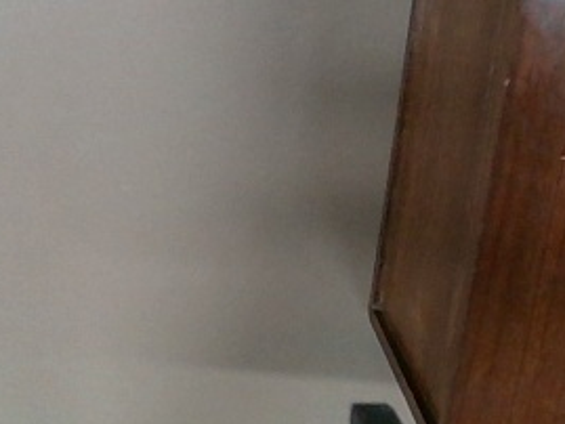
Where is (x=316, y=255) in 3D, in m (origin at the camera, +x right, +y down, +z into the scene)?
(0.026, 0.035, 0.690)

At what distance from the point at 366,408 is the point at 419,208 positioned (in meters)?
0.42

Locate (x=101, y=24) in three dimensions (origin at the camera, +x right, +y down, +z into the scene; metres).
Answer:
(-0.140, -0.146, 0.614)

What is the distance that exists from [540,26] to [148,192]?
1.117ft

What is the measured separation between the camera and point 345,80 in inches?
25.44

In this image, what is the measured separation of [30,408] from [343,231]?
31.5cm

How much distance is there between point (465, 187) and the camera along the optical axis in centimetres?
49.4

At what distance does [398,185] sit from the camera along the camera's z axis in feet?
2.12

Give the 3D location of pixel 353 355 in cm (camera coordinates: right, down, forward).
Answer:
(5.8, 12.1, 72.1)

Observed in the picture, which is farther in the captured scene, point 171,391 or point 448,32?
point 171,391

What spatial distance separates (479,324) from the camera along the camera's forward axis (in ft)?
1.58

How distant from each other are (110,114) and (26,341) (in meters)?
0.21

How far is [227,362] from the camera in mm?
713

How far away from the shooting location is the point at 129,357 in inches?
27.74

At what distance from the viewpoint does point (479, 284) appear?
47.5 centimetres

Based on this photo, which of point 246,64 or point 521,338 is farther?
point 246,64

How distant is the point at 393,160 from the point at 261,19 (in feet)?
0.50

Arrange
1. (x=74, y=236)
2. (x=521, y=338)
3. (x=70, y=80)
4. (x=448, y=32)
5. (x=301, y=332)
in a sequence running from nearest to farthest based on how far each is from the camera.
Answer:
(x=521, y=338), (x=448, y=32), (x=70, y=80), (x=74, y=236), (x=301, y=332)

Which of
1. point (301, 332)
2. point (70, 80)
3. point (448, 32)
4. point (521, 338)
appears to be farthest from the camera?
point (301, 332)

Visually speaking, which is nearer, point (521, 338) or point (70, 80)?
point (521, 338)

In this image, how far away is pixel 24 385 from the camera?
704 mm

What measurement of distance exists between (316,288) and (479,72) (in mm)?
275

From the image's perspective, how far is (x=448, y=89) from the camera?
1.760 ft
